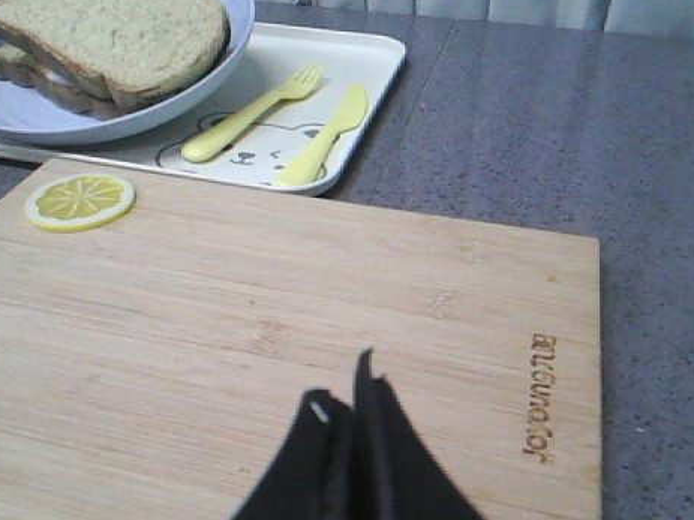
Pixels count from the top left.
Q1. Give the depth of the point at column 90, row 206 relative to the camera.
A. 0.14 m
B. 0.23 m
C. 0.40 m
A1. C

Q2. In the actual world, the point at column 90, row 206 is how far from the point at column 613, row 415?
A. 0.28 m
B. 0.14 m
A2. A

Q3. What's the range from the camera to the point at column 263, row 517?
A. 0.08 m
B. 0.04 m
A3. A

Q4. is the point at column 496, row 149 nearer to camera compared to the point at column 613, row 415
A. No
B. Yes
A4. A

